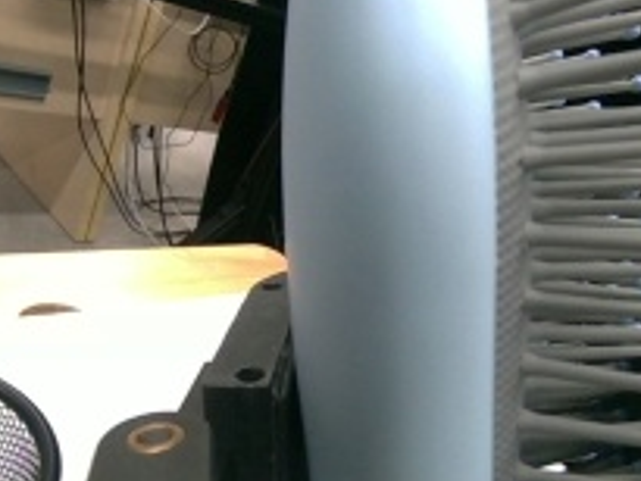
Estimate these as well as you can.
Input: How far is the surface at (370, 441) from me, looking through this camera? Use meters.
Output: about 0.068 meters
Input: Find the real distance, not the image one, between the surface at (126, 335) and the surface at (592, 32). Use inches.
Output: about 15.2 inches
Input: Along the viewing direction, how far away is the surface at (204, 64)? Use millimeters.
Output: about 1647 millimeters
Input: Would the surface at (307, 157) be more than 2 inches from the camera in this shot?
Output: yes
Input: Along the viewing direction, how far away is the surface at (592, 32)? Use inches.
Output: about 3.2 inches
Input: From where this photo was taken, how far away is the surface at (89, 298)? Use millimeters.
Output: about 474 millimeters
